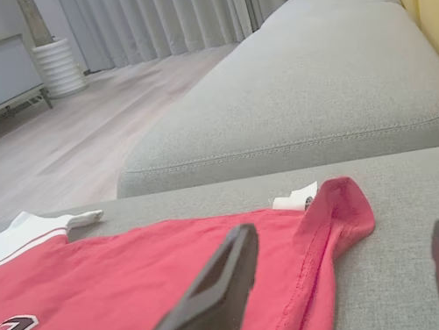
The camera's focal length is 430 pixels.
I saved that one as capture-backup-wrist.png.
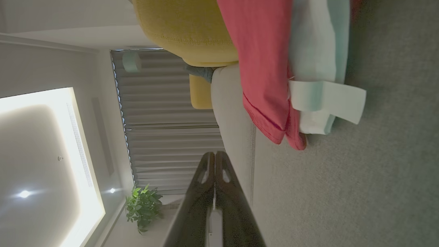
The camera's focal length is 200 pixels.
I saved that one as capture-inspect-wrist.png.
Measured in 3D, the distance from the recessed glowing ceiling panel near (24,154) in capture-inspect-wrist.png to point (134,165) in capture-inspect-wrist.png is 2208mm.
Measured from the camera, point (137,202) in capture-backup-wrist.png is 490mm away.
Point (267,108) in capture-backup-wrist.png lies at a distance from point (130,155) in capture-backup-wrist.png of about 226mm.
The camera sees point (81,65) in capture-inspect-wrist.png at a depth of 3104mm.
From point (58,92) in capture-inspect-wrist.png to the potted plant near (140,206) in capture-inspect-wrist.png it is 2186mm.
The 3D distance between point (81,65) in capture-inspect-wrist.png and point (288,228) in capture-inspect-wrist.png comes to 3789mm.
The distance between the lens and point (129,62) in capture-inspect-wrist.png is 3137mm.
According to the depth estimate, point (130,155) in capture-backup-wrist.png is 735mm from the camera.
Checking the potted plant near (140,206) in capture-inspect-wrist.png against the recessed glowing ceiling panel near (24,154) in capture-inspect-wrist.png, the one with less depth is the recessed glowing ceiling panel.
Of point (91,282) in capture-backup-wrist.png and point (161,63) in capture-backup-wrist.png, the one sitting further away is point (161,63) in capture-backup-wrist.png.
